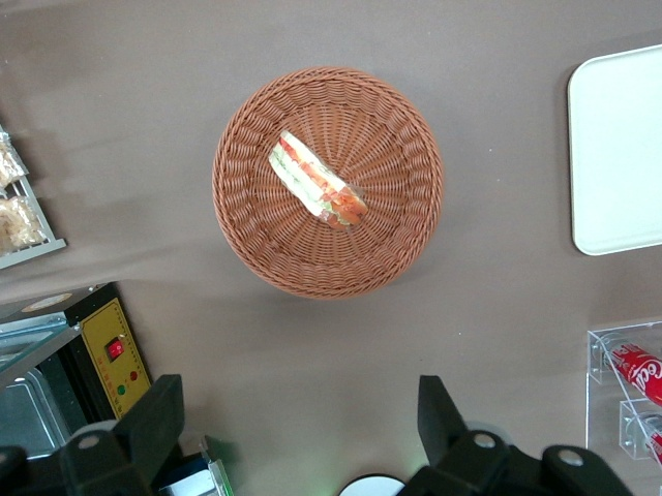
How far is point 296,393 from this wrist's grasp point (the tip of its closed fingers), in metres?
0.519

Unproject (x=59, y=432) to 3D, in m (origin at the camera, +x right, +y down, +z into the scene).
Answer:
(-0.367, 0.240, 0.534)

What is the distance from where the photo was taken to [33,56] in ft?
1.721

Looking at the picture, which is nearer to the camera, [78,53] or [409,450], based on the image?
[78,53]

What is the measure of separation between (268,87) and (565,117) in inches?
15.52

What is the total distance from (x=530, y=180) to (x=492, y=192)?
0.053 meters

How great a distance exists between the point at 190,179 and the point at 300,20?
0.841 feet

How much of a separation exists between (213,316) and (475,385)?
1.407 ft

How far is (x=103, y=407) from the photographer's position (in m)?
0.519

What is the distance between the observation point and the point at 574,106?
52.9 centimetres

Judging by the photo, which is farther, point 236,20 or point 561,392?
point 561,392

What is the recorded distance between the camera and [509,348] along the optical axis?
625 mm

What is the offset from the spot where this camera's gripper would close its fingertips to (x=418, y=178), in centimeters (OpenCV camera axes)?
(12.3, -15.2, 36.5)

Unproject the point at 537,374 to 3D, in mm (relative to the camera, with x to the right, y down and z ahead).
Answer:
(324, 193, 636)

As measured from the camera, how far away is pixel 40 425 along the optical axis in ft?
1.765

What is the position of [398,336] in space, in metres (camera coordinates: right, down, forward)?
(0.101, 0.128, 0.622)

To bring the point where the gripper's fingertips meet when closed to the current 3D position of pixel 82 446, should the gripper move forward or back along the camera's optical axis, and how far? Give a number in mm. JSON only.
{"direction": "back", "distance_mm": 62}

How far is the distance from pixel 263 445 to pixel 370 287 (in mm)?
354

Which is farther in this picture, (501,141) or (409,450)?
(409,450)

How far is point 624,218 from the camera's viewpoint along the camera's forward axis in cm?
56.7

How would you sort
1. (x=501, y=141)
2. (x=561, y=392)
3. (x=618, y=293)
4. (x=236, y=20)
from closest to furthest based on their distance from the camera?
(x=236, y=20)
(x=501, y=141)
(x=618, y=293)
(x=561, y=392)

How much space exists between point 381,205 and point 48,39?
1.593ft

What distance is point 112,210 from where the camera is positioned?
57.6 centimetres

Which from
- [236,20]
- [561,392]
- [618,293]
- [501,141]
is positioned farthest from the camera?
[561,392]

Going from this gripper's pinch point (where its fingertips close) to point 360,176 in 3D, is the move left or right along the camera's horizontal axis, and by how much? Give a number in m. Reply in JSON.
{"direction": "right", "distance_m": 0.048}

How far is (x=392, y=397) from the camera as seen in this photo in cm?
64.9

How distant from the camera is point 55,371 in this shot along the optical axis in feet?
1.626
